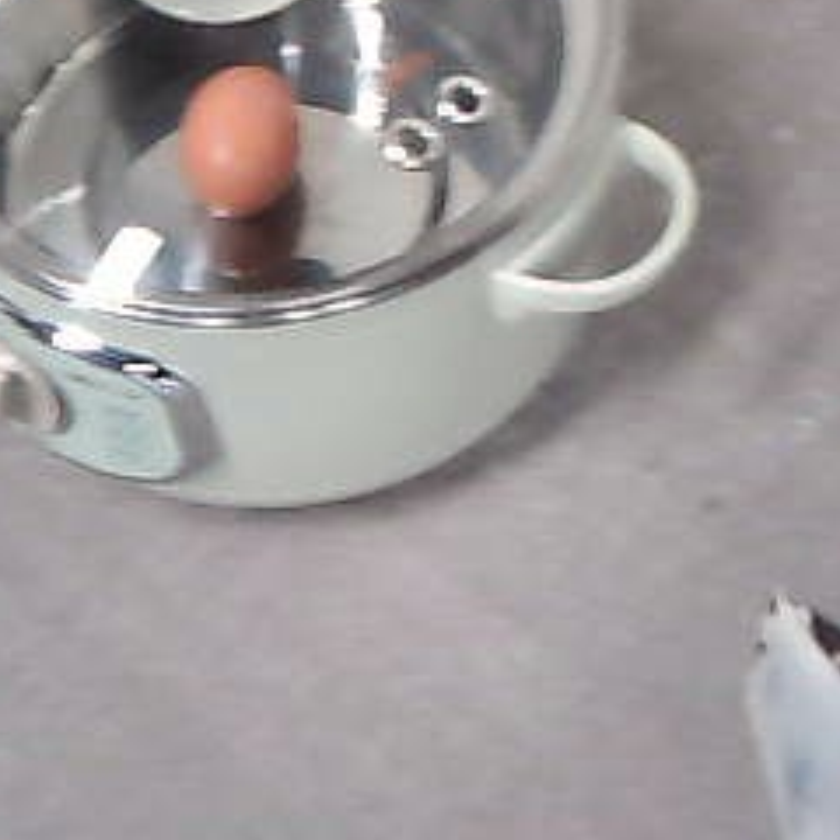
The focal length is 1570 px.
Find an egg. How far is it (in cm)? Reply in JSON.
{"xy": [239, 127], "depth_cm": 52.7}
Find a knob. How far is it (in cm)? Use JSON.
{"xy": [12, 393], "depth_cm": 47.9}
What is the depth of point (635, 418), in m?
0.563
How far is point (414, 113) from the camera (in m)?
0.585
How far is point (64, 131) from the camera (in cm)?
59.5
